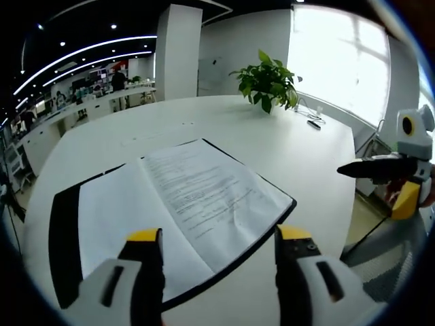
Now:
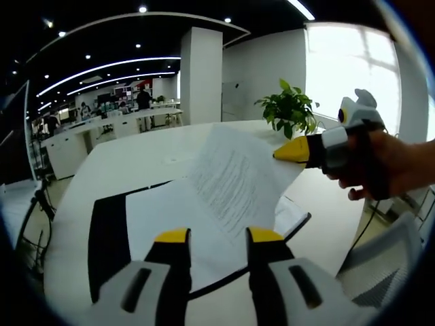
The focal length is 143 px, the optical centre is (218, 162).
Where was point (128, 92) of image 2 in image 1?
[102, 75]
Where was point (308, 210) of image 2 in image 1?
[292, 195]
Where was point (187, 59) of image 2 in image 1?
[163, 37]
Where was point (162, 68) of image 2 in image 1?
[139, 47]
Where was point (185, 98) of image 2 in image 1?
[160, 77]
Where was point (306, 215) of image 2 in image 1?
[291, 203]
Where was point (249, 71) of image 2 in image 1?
[228, 48]
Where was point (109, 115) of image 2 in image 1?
[83, 101]
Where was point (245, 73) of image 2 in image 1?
[224, 50]
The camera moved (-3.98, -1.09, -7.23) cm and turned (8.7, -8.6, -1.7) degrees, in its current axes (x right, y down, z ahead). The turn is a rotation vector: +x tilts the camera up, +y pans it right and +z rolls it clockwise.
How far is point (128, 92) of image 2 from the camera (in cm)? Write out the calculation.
In image 1: (102, 75)
Lens distortion: too large to triangulate
Depth ≈ 372.5 cm
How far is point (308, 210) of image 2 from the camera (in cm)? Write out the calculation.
In image 1: (292, 195)
Lens distortion: too large to triangulate
Depth ≈ 29.4 cm
